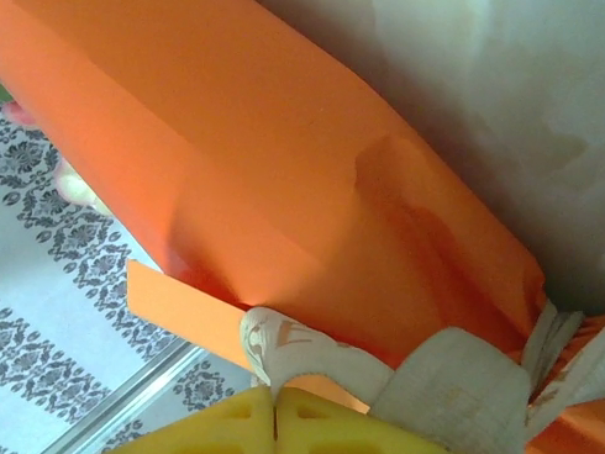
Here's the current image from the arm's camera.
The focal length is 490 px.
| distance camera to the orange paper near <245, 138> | 0.108 metres |
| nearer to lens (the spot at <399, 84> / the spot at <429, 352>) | the spot at <429, 352> |
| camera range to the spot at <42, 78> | 0.127 metres |
